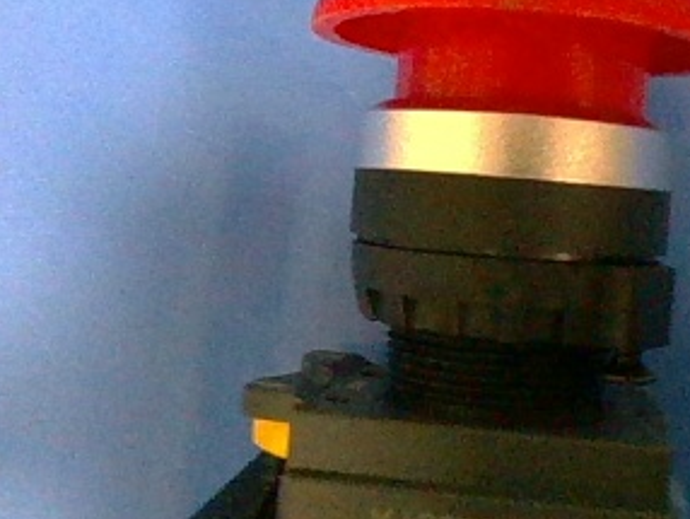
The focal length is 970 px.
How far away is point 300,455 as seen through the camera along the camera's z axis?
0.08m

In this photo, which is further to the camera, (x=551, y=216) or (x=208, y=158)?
(x=208, y=158)

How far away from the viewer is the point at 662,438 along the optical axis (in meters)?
0.08

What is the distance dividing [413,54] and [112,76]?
0.05m

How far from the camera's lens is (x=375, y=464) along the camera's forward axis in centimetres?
8.1

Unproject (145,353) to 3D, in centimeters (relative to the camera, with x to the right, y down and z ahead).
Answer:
(-2.3, 1.1, 12.1)

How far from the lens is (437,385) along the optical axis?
83 mm

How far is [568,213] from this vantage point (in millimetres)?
77

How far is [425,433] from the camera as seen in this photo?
0.08 meters

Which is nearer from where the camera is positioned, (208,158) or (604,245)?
(604,245)

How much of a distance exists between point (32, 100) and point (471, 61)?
6.5 centimetres

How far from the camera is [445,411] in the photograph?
82 millimetres

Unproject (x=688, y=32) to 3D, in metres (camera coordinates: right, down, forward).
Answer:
(0.028, -0.019, 0.075)

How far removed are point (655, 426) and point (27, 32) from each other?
8.9 cm

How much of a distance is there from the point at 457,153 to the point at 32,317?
0.219ft

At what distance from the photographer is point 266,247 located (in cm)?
11.8

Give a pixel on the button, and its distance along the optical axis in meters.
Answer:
(505,252), 0.078 meters
